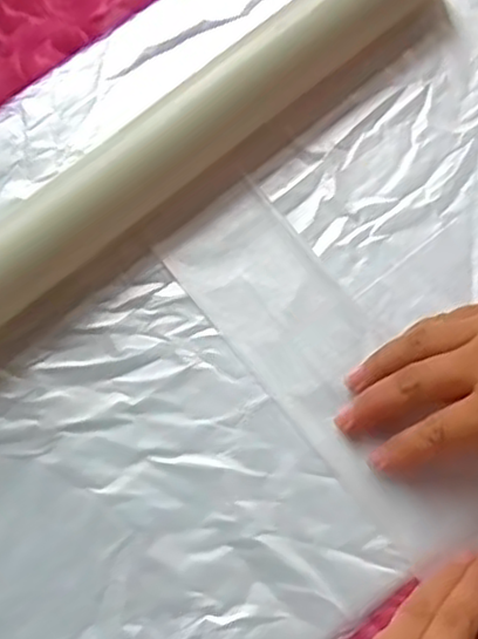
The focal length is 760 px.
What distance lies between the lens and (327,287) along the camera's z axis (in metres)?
0.372

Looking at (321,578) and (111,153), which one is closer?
(321,578)

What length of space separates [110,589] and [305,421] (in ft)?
0.391

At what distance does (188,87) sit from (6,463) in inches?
8.33

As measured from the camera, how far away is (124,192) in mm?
395

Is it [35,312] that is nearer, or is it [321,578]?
[321,578]

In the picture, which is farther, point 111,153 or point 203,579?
point 111,153

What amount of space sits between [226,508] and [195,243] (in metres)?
0.132

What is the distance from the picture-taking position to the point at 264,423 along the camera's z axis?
0.366 m

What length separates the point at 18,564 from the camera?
372mm

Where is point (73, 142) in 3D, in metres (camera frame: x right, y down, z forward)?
(-0.084, -0.091, 0.402)

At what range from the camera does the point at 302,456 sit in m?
0.360

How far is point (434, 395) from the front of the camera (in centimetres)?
32.0

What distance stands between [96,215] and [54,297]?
0.046 metres

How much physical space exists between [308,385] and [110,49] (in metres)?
0.207

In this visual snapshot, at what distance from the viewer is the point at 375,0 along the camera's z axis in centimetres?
37.9

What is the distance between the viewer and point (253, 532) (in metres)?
0.356

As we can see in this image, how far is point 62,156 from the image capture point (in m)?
0.401

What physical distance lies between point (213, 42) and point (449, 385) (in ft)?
0.730

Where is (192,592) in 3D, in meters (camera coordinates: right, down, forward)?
(-0.021, 0.128, 0.356)

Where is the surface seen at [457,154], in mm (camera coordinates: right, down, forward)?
(112, -84, 376)
